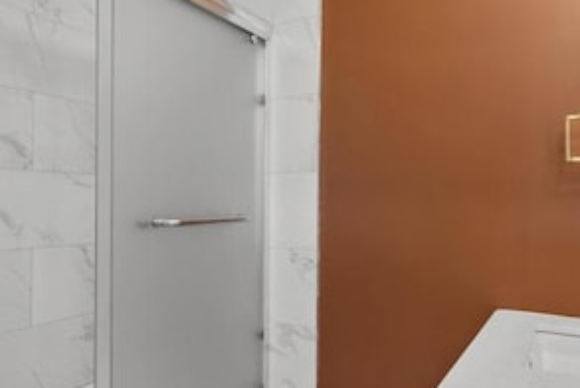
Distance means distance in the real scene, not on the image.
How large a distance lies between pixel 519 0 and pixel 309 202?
90cm

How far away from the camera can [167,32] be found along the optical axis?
1.70 metres

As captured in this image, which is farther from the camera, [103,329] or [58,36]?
[58,36]

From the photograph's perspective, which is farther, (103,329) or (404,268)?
(404,268)

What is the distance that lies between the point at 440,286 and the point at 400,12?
0.89m

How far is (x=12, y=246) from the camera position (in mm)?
1781

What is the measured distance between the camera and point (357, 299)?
1903 mm

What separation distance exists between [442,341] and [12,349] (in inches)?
53.4

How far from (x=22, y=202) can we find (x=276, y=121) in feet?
3.00

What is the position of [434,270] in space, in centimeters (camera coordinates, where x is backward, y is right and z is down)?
(-178, 45, 24)

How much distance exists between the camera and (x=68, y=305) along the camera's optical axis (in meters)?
1.93

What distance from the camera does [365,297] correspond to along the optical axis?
1889mm

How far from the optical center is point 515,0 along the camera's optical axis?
5.55 feet

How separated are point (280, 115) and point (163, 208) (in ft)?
2.01

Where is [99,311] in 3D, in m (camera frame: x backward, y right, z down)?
(-1.55, -0.53, 0.33)

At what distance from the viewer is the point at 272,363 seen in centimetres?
207

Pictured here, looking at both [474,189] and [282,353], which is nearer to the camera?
[474,189]

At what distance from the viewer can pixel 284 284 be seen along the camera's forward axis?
2.05 m

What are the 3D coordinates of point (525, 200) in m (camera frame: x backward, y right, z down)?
(-1.65, 0.68, 0.02)

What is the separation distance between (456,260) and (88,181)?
129 cm

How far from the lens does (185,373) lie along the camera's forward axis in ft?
5.74
